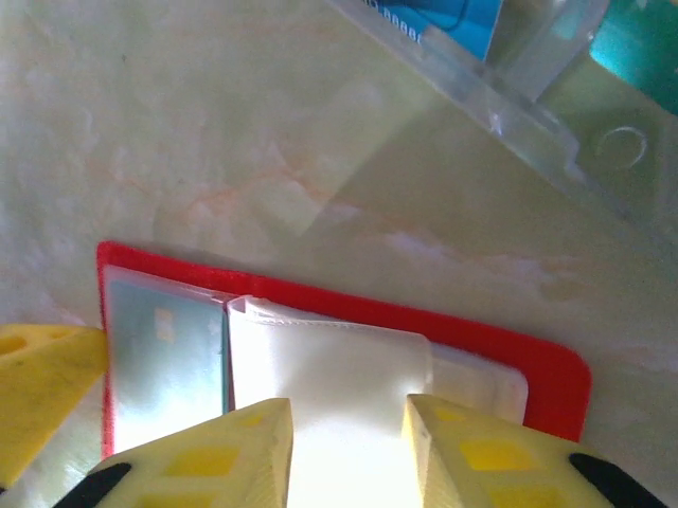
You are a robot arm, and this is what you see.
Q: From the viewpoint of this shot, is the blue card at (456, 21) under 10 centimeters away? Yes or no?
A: Yes.
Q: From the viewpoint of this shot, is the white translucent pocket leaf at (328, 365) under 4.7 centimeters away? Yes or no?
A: No.
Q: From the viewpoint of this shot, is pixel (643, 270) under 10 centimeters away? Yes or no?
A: Yes.
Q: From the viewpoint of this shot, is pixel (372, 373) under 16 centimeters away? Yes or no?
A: Yes.
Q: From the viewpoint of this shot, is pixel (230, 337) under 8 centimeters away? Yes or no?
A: No.
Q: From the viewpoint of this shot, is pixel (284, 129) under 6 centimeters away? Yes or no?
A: No.
